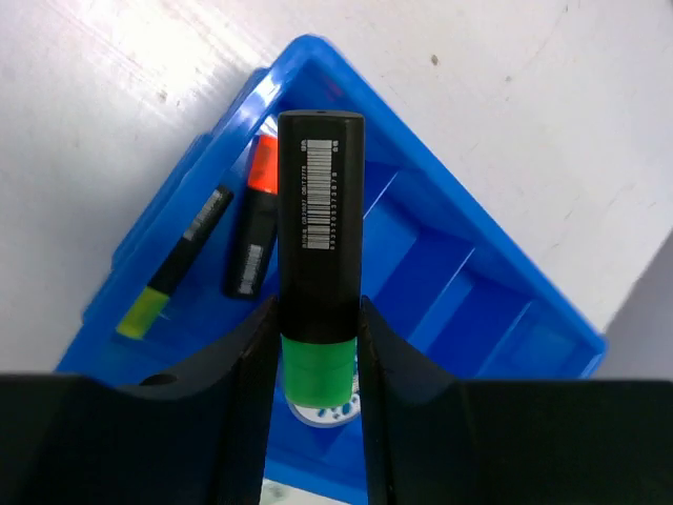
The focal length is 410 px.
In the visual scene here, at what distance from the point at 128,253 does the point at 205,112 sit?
0.104 meters

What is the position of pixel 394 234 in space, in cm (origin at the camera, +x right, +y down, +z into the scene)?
(4.4, -1.9, 31.7)

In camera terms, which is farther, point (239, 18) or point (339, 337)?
point (239, 18)

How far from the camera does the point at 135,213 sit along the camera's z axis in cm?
24.1

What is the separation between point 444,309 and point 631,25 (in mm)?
308

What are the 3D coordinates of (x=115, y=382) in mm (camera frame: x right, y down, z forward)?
(-113, 63, 209)

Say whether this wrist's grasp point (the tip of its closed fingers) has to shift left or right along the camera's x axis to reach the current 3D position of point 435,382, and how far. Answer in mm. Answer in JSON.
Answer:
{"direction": "right", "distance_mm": 24}

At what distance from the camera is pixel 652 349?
0.495 meters

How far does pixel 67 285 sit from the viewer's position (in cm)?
23.7

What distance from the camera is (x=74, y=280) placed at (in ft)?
0.778

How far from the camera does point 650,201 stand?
0.459m

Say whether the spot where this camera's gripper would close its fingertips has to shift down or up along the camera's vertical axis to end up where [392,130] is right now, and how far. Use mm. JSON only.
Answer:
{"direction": "up", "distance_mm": 79}

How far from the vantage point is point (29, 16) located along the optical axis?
19.7 cm

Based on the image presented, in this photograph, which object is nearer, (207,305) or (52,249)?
(52,249)

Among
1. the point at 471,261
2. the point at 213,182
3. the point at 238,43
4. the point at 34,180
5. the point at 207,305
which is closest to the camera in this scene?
the point at 213,182

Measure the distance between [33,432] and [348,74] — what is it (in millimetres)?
181

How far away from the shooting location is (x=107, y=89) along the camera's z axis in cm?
21.8

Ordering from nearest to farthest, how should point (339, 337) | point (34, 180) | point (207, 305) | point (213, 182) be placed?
point (339, 337)
point (213, 182)
point (34, 180)
point (207, 305)

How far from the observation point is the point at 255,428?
0.089 metres

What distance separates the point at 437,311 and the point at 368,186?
0.156 meters

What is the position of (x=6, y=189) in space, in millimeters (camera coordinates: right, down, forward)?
(-172, -36, 212)

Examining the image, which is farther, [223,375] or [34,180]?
[34,180]

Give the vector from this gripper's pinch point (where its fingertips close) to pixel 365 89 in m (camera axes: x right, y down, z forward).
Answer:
(0.019, -0.094, 0.039)

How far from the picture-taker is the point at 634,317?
0.524 m

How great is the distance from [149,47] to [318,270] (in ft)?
0.589

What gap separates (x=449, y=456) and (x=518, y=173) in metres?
0.370

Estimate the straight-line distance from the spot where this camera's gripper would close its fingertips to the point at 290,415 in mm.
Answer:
180
